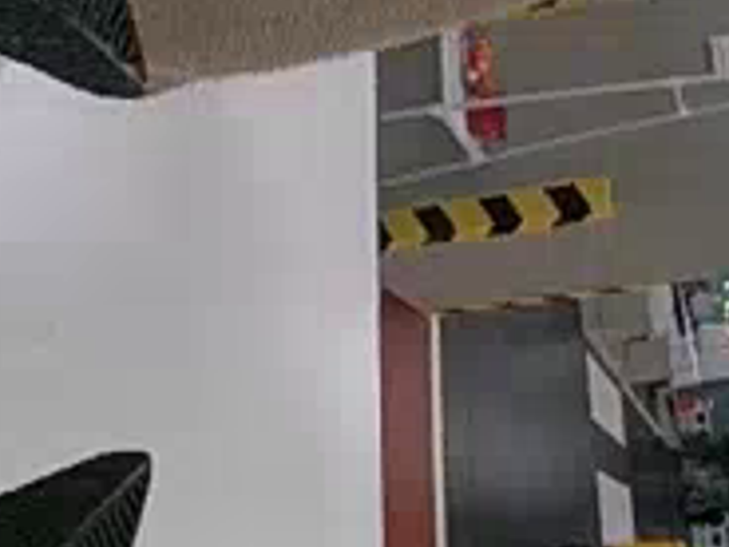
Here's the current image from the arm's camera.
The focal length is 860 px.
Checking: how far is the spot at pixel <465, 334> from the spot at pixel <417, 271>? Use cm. The distance is about 106.2 cm.
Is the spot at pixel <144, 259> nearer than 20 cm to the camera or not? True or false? False.
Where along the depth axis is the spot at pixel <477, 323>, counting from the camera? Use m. Depth: 3.885 m.
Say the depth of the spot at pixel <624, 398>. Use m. It's roughly 8.671 m from the lens.
